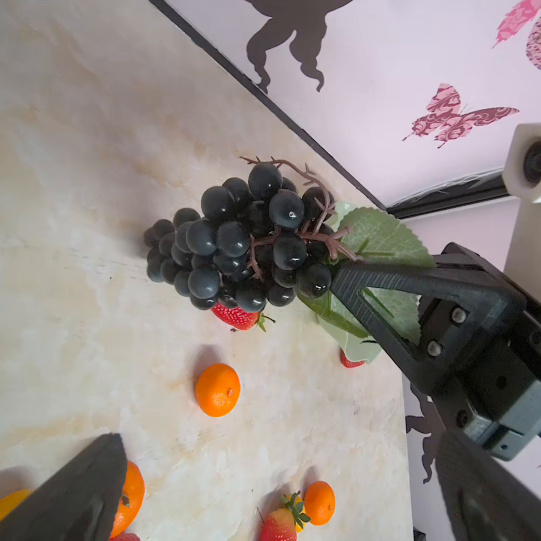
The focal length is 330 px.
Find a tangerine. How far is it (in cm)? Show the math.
Location: (219, 382)
Endpoints: (196, 383), (238, 397)
Size in pixels = √((238 − 196)² + (397 − 383)²) = 44 px
Actual size ≈ 3.9 cm
Distance from the camera = focal length × actual size / size in pixels = 330 × 3.9 / 44 = 29.2 cm
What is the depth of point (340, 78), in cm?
49.9
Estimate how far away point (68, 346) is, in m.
0.23
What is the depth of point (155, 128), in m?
0.31
